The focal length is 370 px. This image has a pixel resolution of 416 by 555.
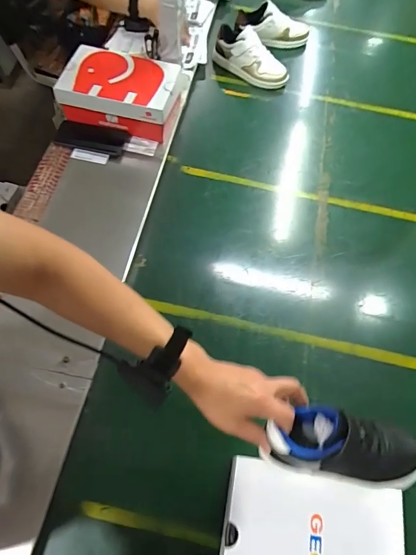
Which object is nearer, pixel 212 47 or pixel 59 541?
pixel 59 541

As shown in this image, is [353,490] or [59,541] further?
[59,541]

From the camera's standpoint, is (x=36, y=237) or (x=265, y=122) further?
(x=265, y=122)

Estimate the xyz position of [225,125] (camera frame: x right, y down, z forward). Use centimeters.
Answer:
(4.6, -40.4, 99.9)

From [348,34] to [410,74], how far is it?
9.74 inches

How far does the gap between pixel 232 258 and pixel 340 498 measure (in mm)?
488

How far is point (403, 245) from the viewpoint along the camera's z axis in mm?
818

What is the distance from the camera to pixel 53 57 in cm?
125.6

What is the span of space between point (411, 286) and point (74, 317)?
692 mm

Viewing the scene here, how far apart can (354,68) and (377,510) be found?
126.7 cm

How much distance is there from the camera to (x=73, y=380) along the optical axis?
0.635 m

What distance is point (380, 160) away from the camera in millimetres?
993

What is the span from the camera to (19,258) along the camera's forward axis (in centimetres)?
37.2

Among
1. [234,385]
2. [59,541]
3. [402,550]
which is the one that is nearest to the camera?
[234,385]

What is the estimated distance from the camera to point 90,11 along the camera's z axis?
1078 mm

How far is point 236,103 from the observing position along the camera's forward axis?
100.0 cm

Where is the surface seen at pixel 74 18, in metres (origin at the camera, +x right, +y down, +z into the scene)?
(-0.397, -0.770, 1.116)

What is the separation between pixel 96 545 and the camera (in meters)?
0.560

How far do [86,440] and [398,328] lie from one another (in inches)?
25.61

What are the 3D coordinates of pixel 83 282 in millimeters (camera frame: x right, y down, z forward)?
(-133, 5, 400)

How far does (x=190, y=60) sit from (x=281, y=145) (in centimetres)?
34.6

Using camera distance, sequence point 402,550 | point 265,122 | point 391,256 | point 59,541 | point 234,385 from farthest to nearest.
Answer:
point 265,122, point 391,256, point 59,541, point 402,550, point 234,385

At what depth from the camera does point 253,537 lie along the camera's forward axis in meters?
0.493
